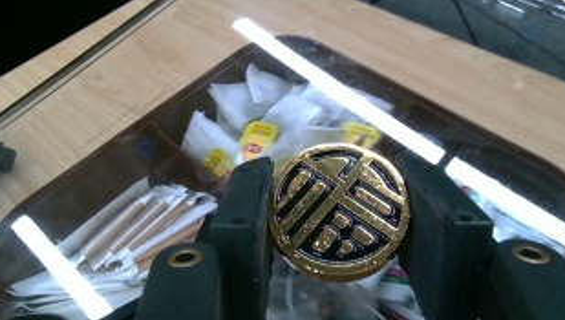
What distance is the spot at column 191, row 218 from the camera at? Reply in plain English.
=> The camera is separated from the spot at column 191, row 218 by 9.6in.
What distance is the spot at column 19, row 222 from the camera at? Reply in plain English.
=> The camera is separated from the spot at column 19, row 222 by 9.2in.
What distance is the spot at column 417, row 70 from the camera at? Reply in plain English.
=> The camera is separated from the spot at column 417, row 70 by 14.1in.
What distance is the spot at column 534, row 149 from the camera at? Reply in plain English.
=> The camera is separated from the spot at column 534, row 149 by 11.7in.
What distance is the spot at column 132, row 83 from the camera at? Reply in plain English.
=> The camera is separated from the spot at column 132, row 83 by 15.1in.
